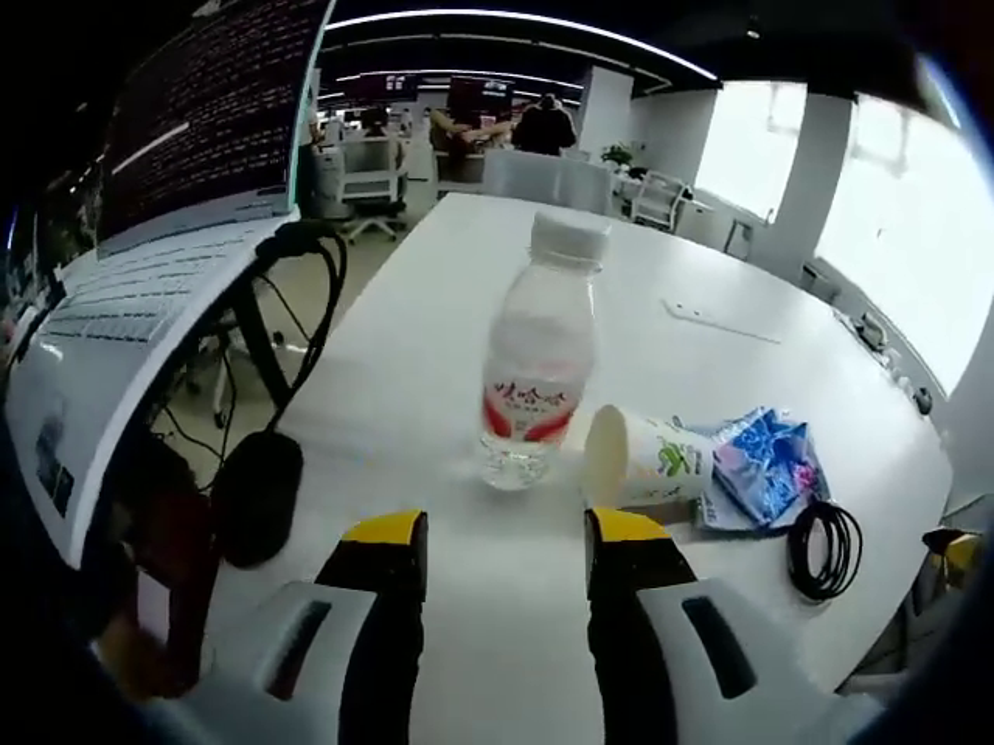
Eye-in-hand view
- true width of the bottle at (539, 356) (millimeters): 47
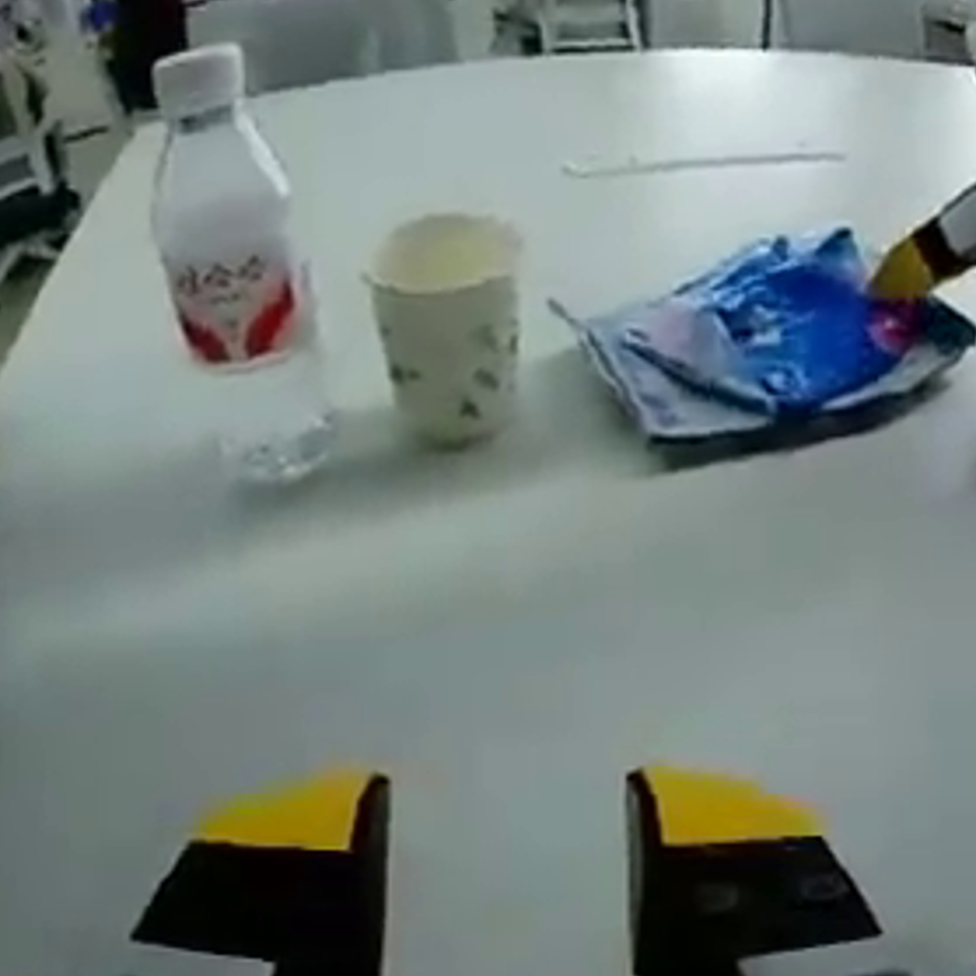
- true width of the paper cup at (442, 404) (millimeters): 52
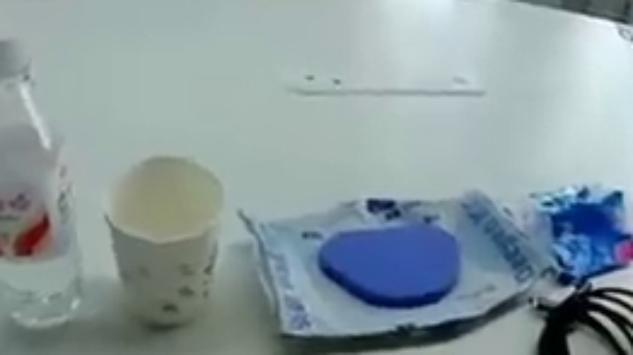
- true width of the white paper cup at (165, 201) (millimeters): 53
